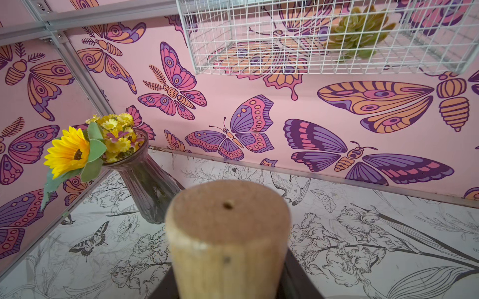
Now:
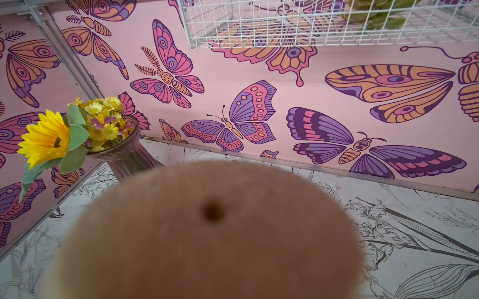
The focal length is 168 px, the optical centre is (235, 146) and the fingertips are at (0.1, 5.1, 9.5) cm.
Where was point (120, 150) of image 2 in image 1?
[131, 161]
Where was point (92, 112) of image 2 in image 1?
[108, 128]
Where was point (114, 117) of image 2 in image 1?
[127, 131]
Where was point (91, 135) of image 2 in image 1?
[108, 148]
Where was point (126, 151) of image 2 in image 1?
[136, 162]
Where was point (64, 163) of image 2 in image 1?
[84, 173]
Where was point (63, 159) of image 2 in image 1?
[83, 170]
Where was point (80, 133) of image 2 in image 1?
[99, 147]
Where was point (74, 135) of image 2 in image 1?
[93, 149]
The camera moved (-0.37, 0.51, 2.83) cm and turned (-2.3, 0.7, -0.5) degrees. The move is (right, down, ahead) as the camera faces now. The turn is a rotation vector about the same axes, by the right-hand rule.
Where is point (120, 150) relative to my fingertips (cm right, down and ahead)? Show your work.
Same point in image 1: (131, 161)
Lens distortion: small
With the camera's turn undone = (131, 161) rotated by (2.3, -0.7, 0.5) degrees = (128, 153)
Shift in x = 128 - 120 = 8 px, too small to triangulate
Depth ≈ 27.0 cm
Right of the camera = (x - centre x) * depth / focal length = (120 - 235) * 27.0 / 168 = -18.5 cm
Down from the camera = (y - centre y) * depth / focal length = (150 - 146) * 27.0 / 168 = 0.6 cm
Offset = (right, down, depth) - fingertips = (-18.5, 0.6, 27.0) - (0.1, 5.1, 9.5) = (-18.6, -4.5, 17.5) cm
Between the fingers? no
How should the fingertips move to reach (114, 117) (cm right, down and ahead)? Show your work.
Same point in image 1: (127, 131)
Lens distortion: small
With the camera's turn undone = (127, 131) rotated by (2.3, -0.7, 0.5) degrees = (124, 123)
Shift in x = 124 - 114 = 10 px
Pixels from centre = 124 - 235 = -111 px
Depth = (focal length * move right - pixels from centre * move ahead) / shift = (168 * (-0.37) - (-111) * 2.83) / 10 = (-62.16 - (-314.13)) / 10 = 251.97 / 10 = 25.2 cm
Right of the camera ≈ -18.0 cm
Down from the camera ≈ -4.1 cm
Offset = (right, down, depth) - fingertips = (-18.0, -4.1, 25.2) - (0.1, 5.1, 9.5) = (-18.1, -9.2, 15.7) cm
Between the fingers? no
